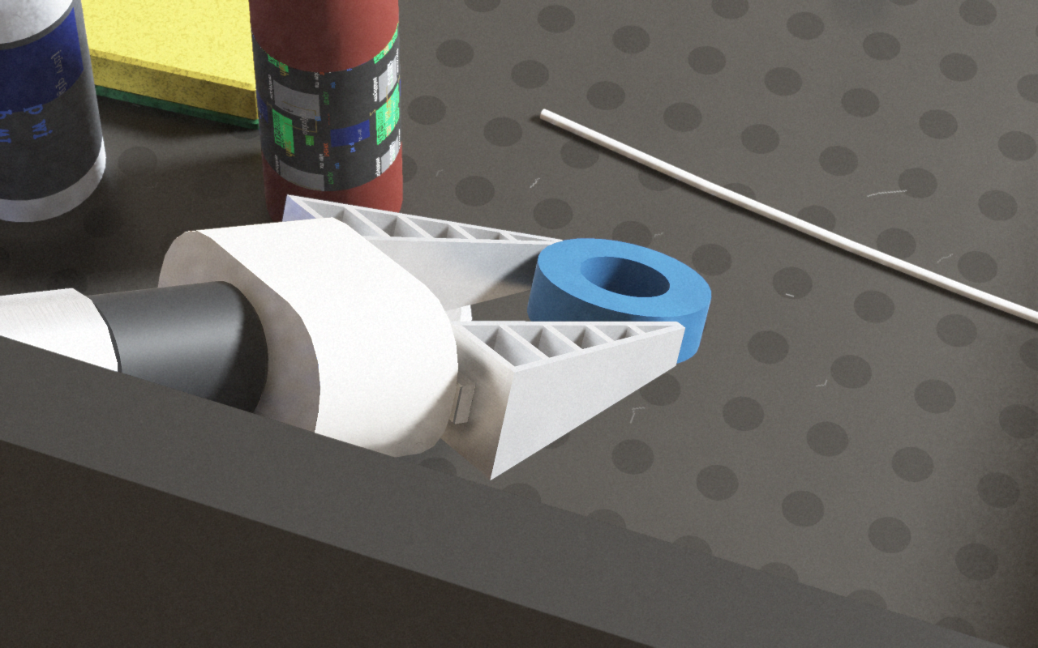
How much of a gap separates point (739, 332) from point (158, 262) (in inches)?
9.85

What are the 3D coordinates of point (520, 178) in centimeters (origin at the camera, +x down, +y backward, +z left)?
(-6.4, -123.9, -0.1)

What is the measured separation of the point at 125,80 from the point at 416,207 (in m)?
0.143

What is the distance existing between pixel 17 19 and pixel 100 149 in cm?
11.6

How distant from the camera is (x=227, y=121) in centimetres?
125.3

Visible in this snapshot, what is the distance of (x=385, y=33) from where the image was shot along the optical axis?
44.24 inches

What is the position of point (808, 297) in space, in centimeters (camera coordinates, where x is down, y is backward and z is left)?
(-1.1, -120.3, -12.4)

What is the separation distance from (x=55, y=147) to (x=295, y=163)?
0.342 ft

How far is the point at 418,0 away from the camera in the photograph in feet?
4.269

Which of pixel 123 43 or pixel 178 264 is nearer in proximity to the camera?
pixel 178 264

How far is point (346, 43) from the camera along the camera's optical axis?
1110 mm

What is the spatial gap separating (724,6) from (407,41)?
0.148 m

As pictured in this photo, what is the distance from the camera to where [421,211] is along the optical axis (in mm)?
1227

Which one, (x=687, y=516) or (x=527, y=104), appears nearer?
(x=687, y=516)

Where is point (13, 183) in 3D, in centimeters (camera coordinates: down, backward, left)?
(-6.0, -119.8, 21.5)

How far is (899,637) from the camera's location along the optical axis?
0.462m

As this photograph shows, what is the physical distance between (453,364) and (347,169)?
1.016ft

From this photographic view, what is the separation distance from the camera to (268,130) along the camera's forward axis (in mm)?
1169

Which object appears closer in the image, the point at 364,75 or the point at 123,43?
the point at 364,75

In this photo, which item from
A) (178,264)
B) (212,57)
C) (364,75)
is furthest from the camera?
(212,57)

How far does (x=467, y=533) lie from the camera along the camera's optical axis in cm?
47.2

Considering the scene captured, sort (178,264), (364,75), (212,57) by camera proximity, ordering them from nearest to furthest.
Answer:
(178,264), (364,75), (212,57)

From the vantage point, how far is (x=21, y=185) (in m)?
1.199
